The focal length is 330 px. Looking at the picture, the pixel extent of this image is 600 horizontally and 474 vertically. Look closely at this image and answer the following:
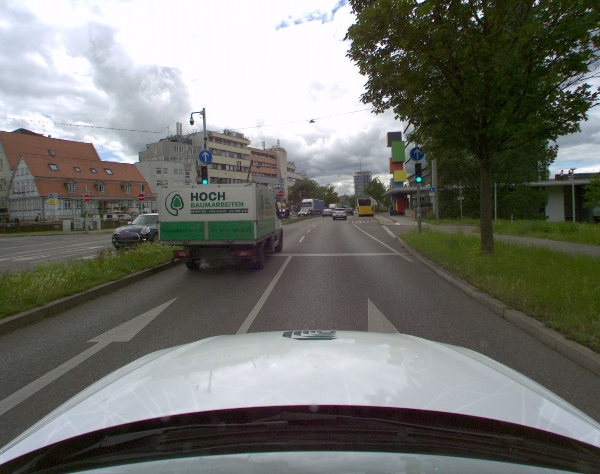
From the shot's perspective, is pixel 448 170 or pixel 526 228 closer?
pixel 526 228

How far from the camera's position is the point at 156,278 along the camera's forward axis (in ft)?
24.7

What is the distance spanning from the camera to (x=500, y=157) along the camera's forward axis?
2711cm

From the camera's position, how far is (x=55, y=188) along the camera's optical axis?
49.8 m

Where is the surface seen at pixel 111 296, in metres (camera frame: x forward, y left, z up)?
(6.09, 3.40, -1.03)

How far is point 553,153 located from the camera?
26359mm

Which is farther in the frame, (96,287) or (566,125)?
(566,125)

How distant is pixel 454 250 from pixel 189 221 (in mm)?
7086

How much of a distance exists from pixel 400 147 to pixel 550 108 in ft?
134

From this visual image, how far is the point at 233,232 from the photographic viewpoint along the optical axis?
21.2ft

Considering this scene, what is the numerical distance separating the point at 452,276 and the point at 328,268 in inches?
118

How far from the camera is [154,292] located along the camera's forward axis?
6.37 metres

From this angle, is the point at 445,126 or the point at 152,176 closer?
the point at 445,126

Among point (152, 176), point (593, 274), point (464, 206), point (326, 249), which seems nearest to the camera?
point (593, 274)

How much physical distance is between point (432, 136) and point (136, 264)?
7930 mm

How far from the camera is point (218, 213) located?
6424 mm

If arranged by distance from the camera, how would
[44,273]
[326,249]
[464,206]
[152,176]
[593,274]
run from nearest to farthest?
1. [593,274]
2. [44,273]
3. [326,249]
4. [464,206]
5. [152,176]

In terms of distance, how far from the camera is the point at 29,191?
161 ft

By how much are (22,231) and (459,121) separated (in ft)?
130

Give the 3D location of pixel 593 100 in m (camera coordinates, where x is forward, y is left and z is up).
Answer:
(6.69, -6.32, 2.89)

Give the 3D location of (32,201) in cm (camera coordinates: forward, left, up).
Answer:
(4939, 4010, 543)

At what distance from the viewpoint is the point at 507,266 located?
249 inches

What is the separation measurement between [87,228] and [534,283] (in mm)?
37103
